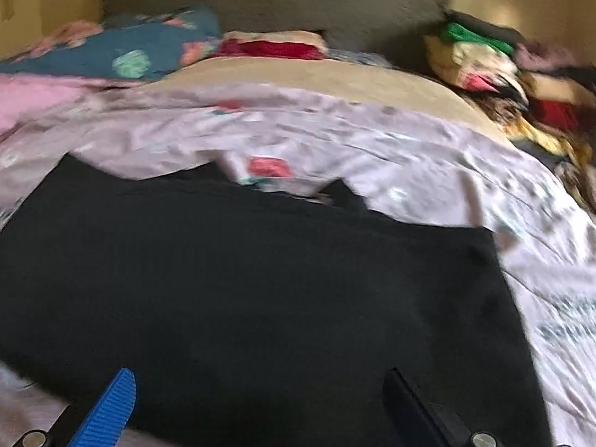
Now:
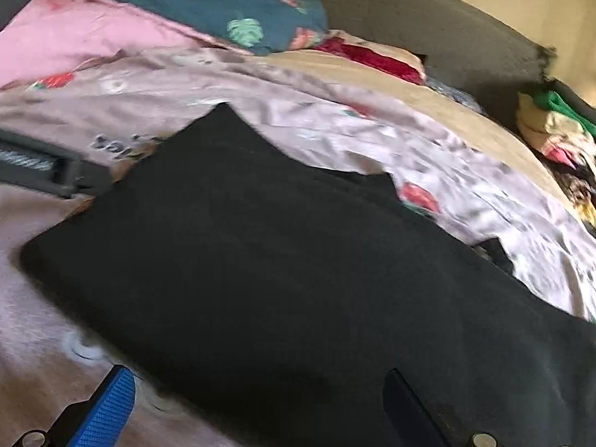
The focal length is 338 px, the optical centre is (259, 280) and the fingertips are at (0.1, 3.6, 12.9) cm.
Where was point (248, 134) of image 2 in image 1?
[89, 171]
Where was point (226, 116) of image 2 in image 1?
[69, 163]
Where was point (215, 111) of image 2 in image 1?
[61, 161]
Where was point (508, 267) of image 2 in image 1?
[356, 203]
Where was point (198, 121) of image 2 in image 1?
[48, 176]
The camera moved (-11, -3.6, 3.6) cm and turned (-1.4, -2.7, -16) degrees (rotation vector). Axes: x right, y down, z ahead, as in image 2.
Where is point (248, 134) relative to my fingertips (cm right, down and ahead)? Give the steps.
In image 1: (89, 171)
Lens distortion: too large to triangulate
Depth by eye ~ 26.0 cm
Right of the camera ~ -0.9 cm
Down from the camera ~ -12.0 cm
From the fingertips = (right, down, depth) - fingertips = (-0.9, -12.0, 26.0) - (0.1, 3.6, 12.9) = (-1.0, -15.6, 13.1) cm
If I closed now, would that point be between the fingertips? no
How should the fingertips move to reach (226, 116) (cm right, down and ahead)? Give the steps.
In image 1: (69, 163)
Lens distortion: too large to triangulate
Depth by eye ~ 25.8 cm
Right of the camera ~ -2.7 cm
Down from the camera ~ -13.7 cm
From the fingertips = (right, down, depth) - fingertips = (-2.7, -13.7, 25.8) - (0.1, 3.6, 12.9) = (-2.8, -17.3, 12.9) cm
If I closed now, would that point be between the fingertips? no
